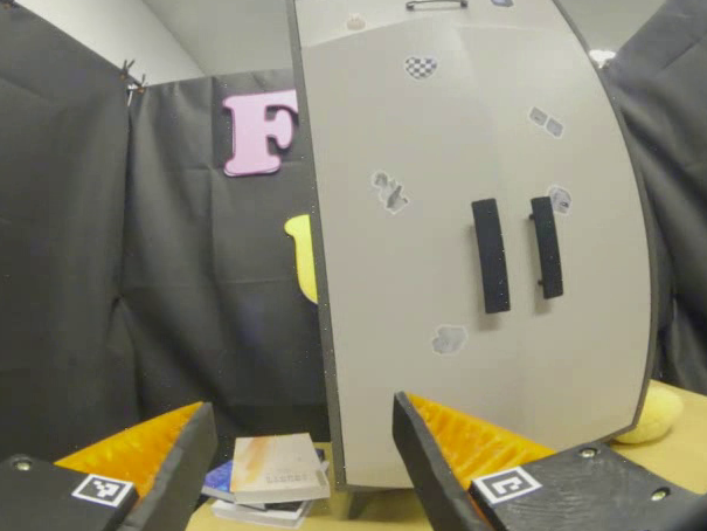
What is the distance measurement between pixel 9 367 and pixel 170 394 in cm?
39.1

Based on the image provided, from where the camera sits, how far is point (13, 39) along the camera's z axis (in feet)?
1.504

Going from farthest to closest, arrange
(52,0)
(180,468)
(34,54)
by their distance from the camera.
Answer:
(52,0) > (34,54) > (180,468)

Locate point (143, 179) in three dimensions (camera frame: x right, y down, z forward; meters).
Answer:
(-0.510, -0.229, 0.784)

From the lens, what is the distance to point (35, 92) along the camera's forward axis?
561 millimetres

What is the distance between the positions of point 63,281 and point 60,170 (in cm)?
31.4

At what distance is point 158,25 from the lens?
1760 mm

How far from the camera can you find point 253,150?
770 mm

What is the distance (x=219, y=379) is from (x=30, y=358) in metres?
0.450

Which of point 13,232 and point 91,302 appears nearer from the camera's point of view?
point 13,232

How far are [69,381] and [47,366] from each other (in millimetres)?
78

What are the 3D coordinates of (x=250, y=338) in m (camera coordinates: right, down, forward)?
(-0.220, 0.188, 0.790)

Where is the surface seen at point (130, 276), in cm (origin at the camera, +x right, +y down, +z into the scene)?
(-52.9, 4.6, 78.3)

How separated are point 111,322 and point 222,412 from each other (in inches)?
14.36

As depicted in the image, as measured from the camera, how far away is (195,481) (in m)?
0.099

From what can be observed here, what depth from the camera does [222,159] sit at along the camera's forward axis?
0.788m

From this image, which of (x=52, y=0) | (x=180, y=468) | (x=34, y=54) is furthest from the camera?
(x=52, y=0)

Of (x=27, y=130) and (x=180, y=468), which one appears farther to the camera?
(x=27, y=130)

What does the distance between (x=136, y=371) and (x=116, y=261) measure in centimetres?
32.2

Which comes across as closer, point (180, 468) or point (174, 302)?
point (180, 468)

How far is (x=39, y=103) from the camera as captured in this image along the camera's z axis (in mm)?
577

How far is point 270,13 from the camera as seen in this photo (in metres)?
1.891

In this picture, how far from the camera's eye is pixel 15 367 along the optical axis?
1.770ft
